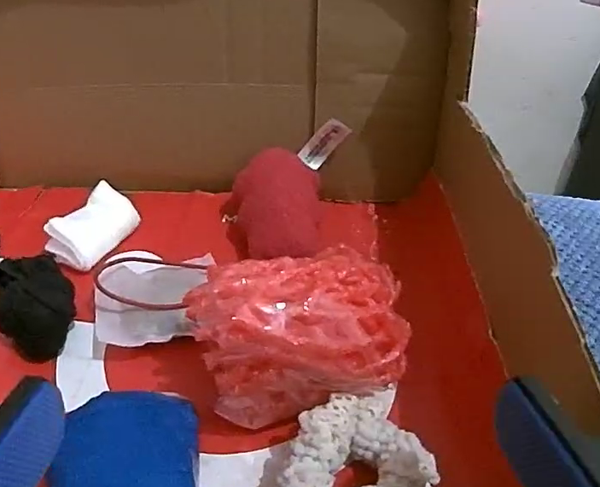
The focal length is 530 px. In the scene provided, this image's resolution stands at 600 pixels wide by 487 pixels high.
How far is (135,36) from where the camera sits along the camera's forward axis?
0.836 ft

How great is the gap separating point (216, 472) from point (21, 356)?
0.316 ft

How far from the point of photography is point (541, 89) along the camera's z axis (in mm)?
1123

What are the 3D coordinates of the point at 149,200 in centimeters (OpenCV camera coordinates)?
(-8.8, -2.5, 29.7)

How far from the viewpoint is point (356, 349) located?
0.499ft

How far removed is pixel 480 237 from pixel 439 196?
0.224ft

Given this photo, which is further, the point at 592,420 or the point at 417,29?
the point at 417,29

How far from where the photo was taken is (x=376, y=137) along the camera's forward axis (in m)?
0.279

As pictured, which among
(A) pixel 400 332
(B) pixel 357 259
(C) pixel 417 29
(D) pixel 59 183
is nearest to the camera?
(A) pixel 400 332

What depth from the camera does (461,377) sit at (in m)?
0.175

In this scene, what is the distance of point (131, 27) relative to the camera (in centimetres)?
25.3

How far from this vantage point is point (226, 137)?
286 mm

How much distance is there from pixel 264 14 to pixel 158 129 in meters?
0.090

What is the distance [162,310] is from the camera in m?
0.206

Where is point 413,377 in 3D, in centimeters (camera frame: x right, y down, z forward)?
(4.4, 5.1, 19.3)

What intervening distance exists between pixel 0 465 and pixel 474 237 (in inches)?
7.24

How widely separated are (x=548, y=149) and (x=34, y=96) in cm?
122.6

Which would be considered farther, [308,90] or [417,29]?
[308,90]

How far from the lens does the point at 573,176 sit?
3.984 feet

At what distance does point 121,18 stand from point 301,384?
0.211 meters

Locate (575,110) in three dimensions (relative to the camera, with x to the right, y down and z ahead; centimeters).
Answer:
(68.4, -32.3, 113.6)

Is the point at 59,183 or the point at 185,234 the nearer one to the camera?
the point at 185,234

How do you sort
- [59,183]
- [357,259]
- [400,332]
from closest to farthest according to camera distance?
[400,332] < [357,259] < [59,183]
